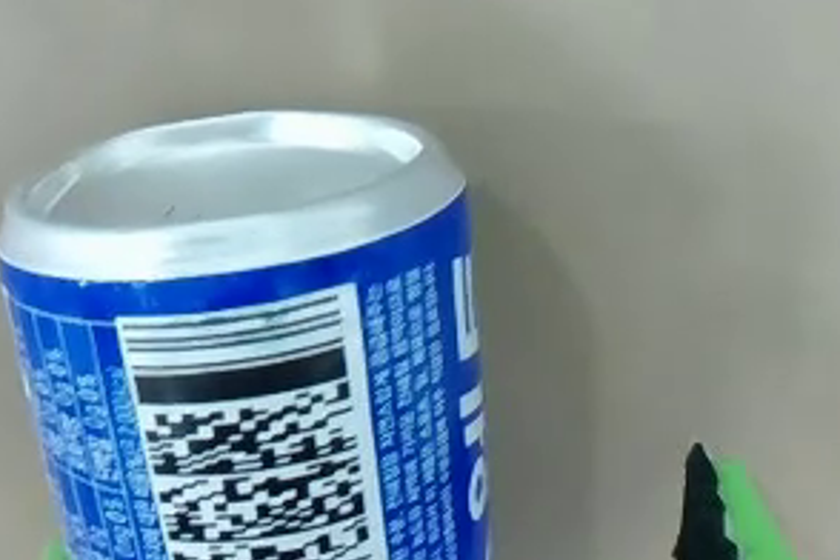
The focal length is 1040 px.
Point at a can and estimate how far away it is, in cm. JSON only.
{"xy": [241, 287], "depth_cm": 9.1}
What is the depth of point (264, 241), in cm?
9.2
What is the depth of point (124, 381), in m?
0.094
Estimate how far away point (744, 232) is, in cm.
14.6
